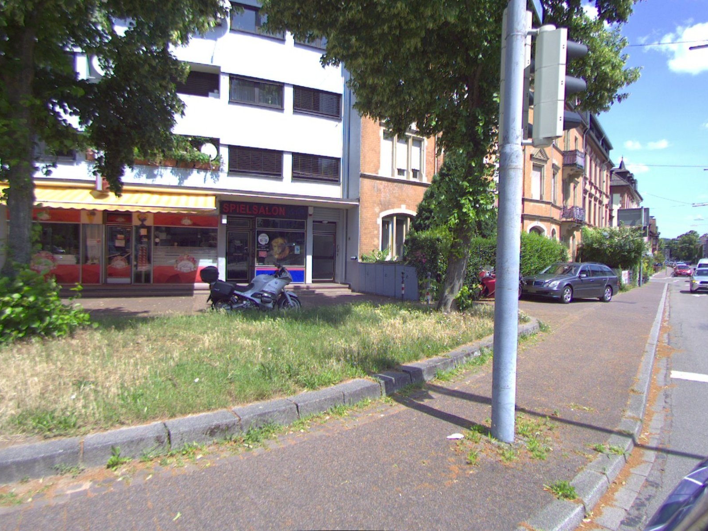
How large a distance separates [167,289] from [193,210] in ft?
11.0

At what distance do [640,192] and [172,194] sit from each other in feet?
248

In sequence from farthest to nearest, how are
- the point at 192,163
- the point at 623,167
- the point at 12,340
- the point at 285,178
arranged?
the point at 623,167
the point at 285,178
the point at 192,163
the point at 12,340

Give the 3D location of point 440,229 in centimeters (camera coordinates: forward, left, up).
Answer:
(959, -188, 75)

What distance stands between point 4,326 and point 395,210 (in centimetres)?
1501

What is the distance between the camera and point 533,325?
869 centimetres

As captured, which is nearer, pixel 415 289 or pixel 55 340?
pixel 55 340

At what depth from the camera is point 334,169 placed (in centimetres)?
1903

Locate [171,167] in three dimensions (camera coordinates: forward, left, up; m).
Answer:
(15.92, 6.70, 3.43)

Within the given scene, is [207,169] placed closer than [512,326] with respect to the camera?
No

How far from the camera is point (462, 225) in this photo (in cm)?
1643

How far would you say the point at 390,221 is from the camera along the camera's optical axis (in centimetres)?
1902

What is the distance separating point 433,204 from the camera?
955 centimetres

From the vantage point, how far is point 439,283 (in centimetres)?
990

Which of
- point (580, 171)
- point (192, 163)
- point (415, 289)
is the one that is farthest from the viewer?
point (580, 171)

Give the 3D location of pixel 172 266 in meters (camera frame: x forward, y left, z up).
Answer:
(16.14, 6.72, -0.03)

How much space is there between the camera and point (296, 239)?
61.7 ft

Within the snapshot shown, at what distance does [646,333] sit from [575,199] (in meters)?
24.9

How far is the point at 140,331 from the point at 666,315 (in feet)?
47.8

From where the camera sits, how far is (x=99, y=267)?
50.6ft

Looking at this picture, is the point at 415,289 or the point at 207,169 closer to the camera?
the point at 415,289

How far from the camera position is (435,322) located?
8.21 meters

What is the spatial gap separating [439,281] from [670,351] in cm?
431
